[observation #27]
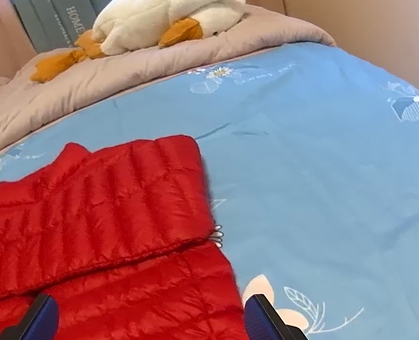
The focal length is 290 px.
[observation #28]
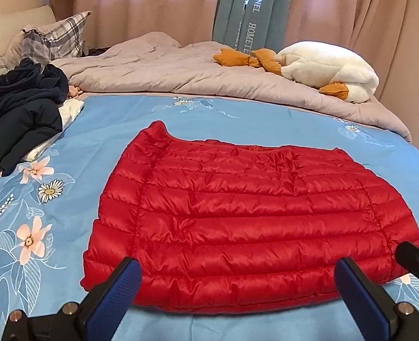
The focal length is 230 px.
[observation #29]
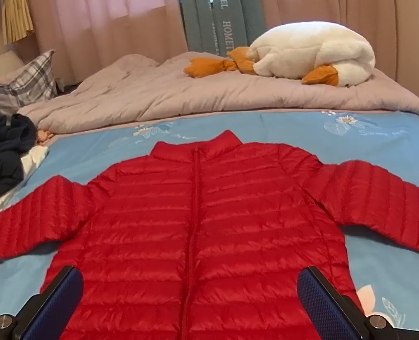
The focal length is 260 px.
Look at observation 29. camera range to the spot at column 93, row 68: 145.0 cm.
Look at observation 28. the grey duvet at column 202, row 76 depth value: 78.5 cm.
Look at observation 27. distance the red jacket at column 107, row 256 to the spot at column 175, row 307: 8.3 cm.
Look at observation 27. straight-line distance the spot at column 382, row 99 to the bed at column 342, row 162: 22.1 cm.
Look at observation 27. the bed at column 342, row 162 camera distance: 34.6 cm.
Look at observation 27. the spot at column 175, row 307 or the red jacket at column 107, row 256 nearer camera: The spot at column 175, row 307.
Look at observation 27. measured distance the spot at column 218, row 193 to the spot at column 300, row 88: 30.8 cm.
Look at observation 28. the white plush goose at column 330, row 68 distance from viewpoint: 78.7 cm.
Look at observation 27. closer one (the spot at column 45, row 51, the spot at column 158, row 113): The spot at column 158, row 113.
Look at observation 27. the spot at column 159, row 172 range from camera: 31.5 cm.
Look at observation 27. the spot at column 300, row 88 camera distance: 52.3 cm.
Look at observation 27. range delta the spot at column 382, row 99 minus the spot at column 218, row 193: 11.2 cm.
